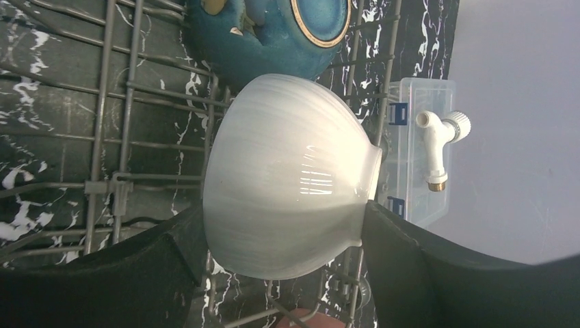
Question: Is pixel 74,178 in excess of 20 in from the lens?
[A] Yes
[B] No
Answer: B

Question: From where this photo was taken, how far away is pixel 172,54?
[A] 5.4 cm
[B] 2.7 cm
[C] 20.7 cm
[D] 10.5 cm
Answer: C

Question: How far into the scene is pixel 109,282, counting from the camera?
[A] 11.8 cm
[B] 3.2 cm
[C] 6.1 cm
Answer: C

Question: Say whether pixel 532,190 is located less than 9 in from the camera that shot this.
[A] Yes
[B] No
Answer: B

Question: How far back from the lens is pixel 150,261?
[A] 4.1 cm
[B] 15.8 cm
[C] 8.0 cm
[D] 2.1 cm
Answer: C

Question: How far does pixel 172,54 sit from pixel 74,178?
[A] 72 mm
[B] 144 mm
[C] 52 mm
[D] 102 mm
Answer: D

